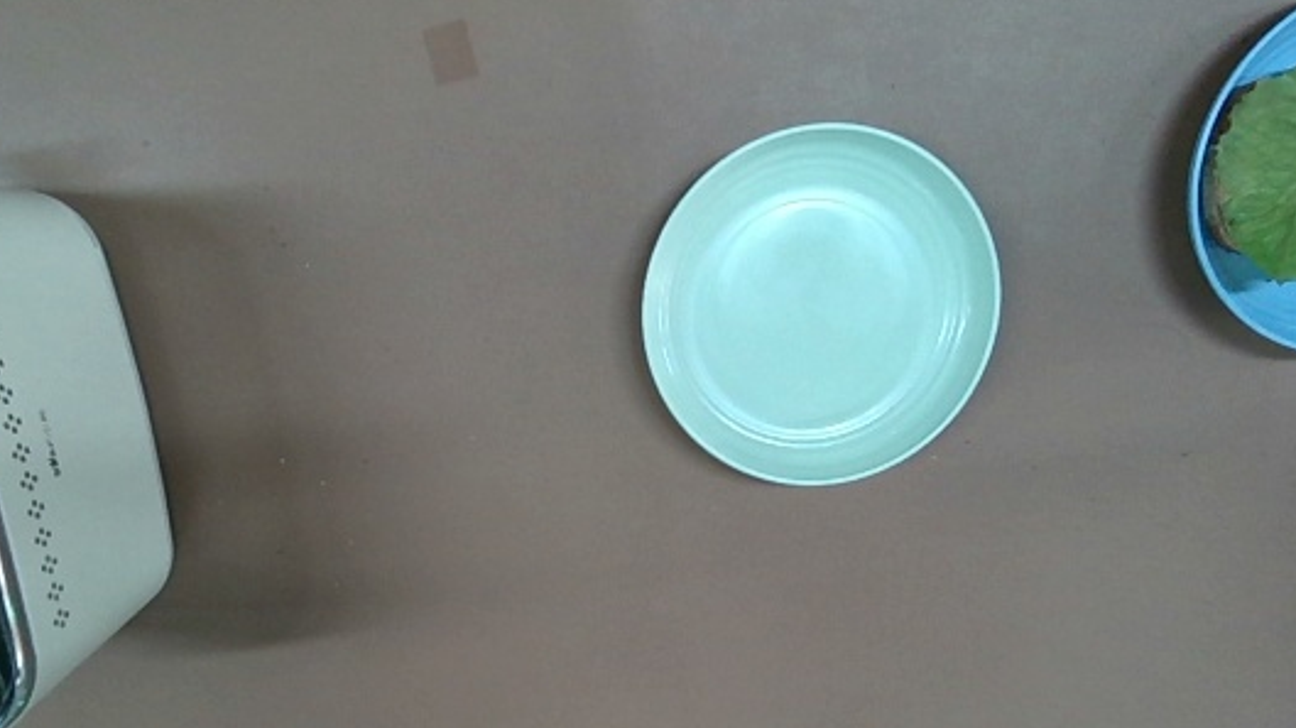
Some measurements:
With an aperture of 0.14 m, is the gripper wide enough for the mint-green plate at pixel (821, 288)? (Y/N)

N

Is the blue plate at pixel (1289, 312) on the right-hand or left-hand side of the mint-green plate at pixel (821, 288) in this picture?

right

